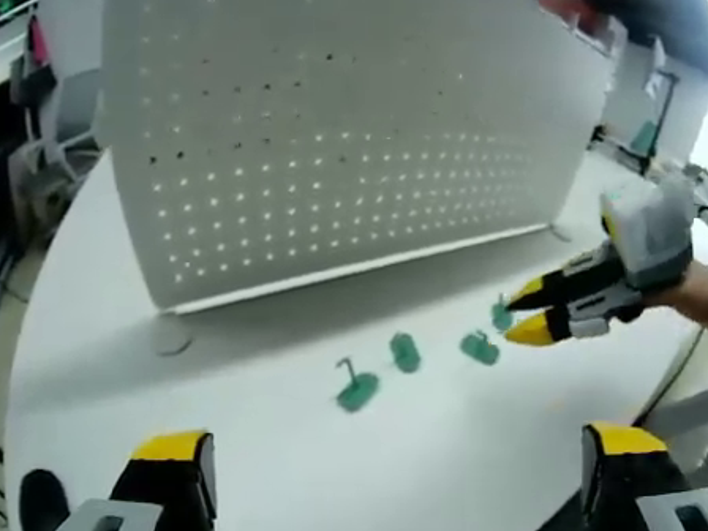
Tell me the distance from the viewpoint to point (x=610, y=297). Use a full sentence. The distance between the lens and point (x=610, y=297) is 20.4 cm.
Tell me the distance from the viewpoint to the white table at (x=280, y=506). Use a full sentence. The distance between the lens and the white table at (x=280, y=506) is 20.5 cm.
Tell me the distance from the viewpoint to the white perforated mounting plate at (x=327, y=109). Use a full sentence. The distance between the lens and the white perforated mounting plate at (x=327, y=109) is 28.5 cm.
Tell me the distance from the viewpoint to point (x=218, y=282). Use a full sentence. The distance between the lens and point (x=218, y=282) is 34.8 cm.
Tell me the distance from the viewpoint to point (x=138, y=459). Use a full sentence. The distance between the lens and point (x=138, y=459) is 7.7 cm.
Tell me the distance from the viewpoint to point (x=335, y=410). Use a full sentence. The distance between the lens and point (x=335, y=410) is 28.0 cm.
